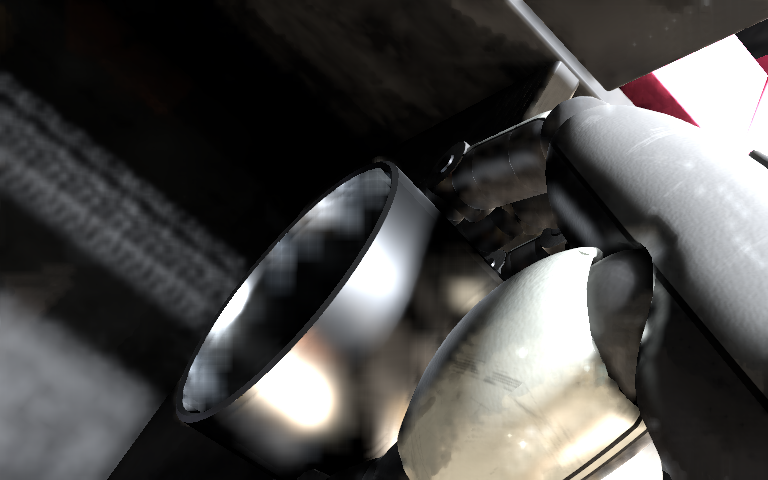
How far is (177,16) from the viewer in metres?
0.428

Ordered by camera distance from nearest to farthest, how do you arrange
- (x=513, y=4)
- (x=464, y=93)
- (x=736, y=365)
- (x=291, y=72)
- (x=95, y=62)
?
(x=736, y=365), (x=513, y=4), (x=464, y=93), (x=291, y=72), (x=95, y=62)

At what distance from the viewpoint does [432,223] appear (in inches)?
5.06

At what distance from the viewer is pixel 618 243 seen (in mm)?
83

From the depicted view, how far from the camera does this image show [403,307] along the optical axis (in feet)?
0.380

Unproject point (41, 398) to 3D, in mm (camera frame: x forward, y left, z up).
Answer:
(412, 206, -95)

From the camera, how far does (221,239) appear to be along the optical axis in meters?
0.478

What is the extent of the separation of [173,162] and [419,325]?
389 millimetres

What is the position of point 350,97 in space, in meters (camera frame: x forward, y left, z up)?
(0.400, 0.020, 0.083)

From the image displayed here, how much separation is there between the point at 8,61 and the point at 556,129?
42.1cm

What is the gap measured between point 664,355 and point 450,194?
8.7cm

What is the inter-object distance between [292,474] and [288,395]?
0.022 metres

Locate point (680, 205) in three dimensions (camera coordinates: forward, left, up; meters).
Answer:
(0.076, -0.033, 0.004)

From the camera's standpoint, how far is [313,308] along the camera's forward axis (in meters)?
0.174

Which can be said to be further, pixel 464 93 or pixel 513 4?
pixel 464 93

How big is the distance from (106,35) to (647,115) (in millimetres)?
442

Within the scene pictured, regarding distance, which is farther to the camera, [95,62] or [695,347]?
[95,62]

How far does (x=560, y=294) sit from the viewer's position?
7.7 centimetres

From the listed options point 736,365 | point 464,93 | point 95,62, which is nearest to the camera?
point 736,365

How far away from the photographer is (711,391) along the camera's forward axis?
6.0 cm

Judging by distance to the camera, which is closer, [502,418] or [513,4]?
[502,418]

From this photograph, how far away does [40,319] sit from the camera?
1.371ft

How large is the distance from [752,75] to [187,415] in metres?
0.387
